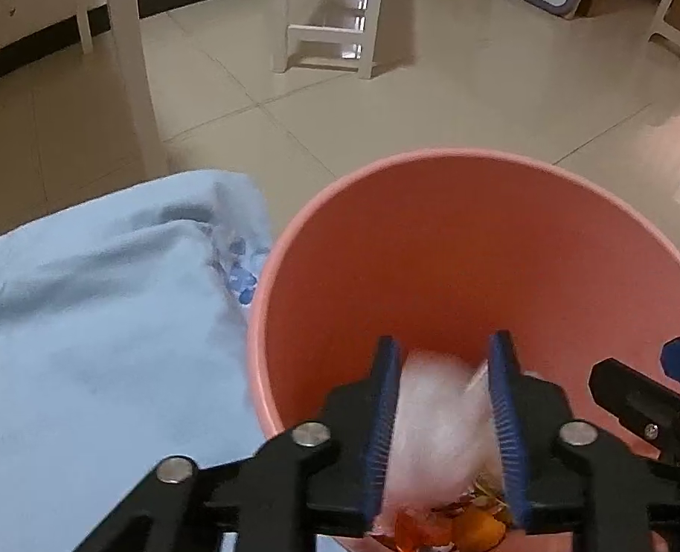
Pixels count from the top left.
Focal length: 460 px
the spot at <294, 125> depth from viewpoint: 108.0 centimeters
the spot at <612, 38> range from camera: 165.0 centimeters
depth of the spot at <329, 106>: 113.6 centimeters
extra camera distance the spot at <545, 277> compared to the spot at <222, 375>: 8.3 centimeters
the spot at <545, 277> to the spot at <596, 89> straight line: 143.8 centimeters
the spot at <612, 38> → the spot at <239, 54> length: 168.3 centimeters
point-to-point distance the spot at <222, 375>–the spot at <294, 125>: 98.5 centimeters
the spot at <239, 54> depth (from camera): 129.4 centimeters
